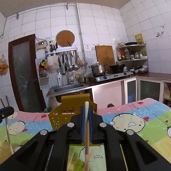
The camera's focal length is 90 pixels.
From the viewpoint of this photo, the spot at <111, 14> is 174.5 cm away.
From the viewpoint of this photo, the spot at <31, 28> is 126.7 cm away.
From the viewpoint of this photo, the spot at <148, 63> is 159.8 cm away.
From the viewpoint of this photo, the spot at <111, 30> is 180.2 cm away.
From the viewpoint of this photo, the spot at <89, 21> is 161.5 cm away.
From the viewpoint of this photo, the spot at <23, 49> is 132.0 cm away.
